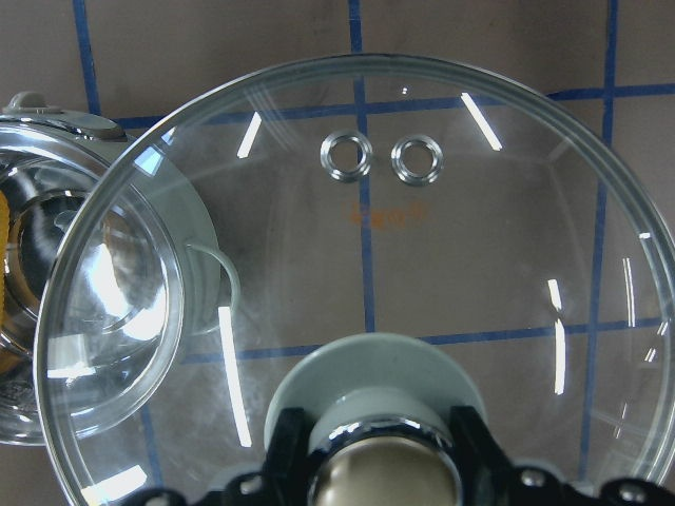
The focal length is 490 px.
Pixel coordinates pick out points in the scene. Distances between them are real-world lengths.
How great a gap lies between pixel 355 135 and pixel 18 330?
38.1 cm

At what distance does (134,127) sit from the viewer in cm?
44.8

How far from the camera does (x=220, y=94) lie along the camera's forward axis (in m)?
0.124

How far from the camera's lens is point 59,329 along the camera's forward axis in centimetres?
13.9

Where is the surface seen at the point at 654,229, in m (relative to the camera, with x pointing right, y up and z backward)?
(0.084, 0.006, -0.131)

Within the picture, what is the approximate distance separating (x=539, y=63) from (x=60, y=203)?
1.448 feet

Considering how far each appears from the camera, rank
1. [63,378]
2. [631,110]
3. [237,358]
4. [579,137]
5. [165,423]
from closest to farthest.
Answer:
[579,137] → [63,378] → [165,423] → [237,358] → [631,110]

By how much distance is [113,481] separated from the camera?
15.4 centimetres

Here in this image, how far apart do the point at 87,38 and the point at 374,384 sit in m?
0.434

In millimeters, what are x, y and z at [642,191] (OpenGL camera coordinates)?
(80, 16, -130)

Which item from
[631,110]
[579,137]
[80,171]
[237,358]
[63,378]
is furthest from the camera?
[631,110]

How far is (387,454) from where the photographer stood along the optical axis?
12.1 centimetres

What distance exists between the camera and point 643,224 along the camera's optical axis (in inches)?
5.16

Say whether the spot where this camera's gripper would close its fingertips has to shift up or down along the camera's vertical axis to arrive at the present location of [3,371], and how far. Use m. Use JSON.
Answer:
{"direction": "down", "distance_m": 0.041}

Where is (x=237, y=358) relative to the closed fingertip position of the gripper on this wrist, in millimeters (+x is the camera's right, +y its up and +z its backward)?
(-56, 14, -48)

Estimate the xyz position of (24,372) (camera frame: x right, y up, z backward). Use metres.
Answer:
(-0.267, -0.103, -0.406)

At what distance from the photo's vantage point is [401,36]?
0.440 m

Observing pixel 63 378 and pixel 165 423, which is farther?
pixel 165 423

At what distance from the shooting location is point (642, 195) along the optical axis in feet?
0.429

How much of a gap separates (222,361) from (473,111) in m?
0.139

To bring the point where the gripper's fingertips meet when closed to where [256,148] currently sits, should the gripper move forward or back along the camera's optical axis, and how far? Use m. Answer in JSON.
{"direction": "forward", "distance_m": 0.047}

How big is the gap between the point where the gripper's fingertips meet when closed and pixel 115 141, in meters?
0.309

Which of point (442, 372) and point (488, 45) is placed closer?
point (442, 372)

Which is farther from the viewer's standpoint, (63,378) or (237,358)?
(237,358)

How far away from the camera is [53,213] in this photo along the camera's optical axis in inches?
16.27

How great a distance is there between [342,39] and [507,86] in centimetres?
33.5

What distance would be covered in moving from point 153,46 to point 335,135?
0.308m
